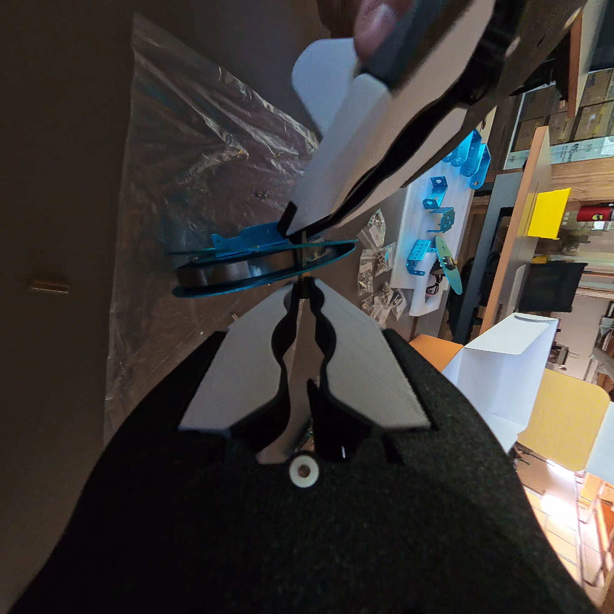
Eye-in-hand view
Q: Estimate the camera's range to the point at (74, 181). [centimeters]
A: 14.4 cm
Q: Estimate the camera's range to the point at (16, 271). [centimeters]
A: 13.6 cm
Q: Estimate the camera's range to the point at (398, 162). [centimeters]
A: 12.2 cm
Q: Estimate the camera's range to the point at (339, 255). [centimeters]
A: 13.8 cm
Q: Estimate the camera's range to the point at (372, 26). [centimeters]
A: 9.0 cm
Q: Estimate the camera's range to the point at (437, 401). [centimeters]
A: 6.9 cm
